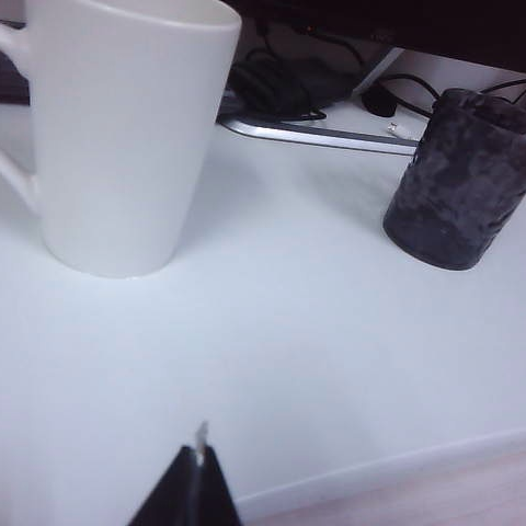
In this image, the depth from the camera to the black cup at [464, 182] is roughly 30.4 cm.
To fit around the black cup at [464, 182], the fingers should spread 7.1 cm.
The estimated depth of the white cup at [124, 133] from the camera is 19.7 cm.
